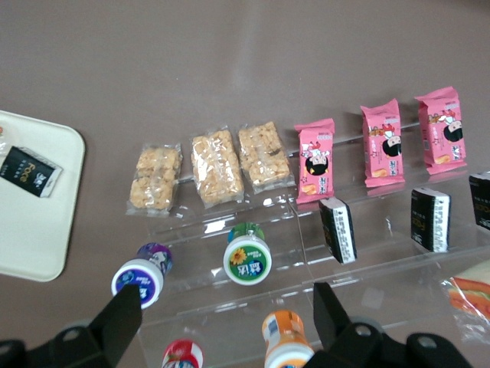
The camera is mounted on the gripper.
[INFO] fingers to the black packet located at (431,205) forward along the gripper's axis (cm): 21.3
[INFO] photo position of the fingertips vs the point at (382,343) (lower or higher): higher
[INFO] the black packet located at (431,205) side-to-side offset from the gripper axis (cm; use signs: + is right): 23.6
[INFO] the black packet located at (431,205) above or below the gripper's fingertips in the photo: above
